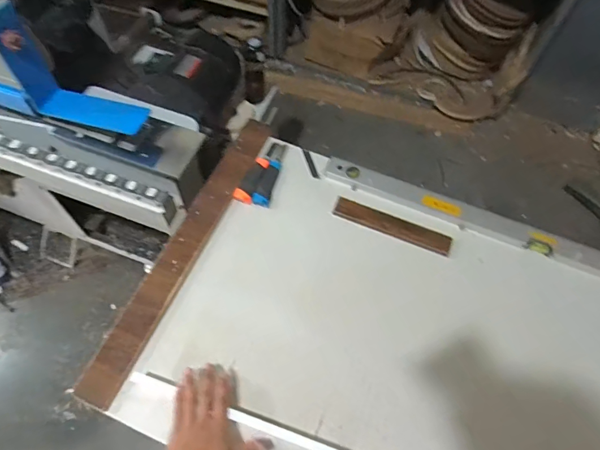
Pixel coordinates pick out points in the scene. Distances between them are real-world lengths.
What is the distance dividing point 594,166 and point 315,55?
1479mm

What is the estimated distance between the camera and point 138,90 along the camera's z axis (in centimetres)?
108.5

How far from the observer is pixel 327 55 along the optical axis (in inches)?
84.19

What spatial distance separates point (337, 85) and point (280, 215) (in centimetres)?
151.0

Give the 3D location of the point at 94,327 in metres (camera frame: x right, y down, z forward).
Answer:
(-0.790, 0.393, 1.518)

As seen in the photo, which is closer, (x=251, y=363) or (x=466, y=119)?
(x=251, y=363)

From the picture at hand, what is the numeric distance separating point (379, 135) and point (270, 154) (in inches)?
48.82

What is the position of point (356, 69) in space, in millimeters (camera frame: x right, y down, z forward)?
(287, -797, 2078)

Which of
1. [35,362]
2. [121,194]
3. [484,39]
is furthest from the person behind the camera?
[484,39]

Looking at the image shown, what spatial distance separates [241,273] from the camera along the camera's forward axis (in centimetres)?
82.3

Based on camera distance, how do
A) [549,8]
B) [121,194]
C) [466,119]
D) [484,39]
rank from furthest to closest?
1. [466,119]
2. [484,39]
3. [549,8]
4. [121,194]

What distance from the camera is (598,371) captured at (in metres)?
0.88

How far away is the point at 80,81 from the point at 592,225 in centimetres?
205.2

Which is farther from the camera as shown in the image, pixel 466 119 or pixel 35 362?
pixel 466 119

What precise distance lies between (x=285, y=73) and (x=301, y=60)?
116mm

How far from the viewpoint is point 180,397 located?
67.5 cm

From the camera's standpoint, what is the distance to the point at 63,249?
65.12 inches

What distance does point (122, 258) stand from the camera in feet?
5.42

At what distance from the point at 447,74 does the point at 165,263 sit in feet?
5.84

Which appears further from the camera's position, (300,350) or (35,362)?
(35,362)

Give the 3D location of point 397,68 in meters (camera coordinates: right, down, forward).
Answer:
(0.511, -0.829, 2.152)

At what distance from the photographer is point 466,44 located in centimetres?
192.8

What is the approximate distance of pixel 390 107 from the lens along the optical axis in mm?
2189
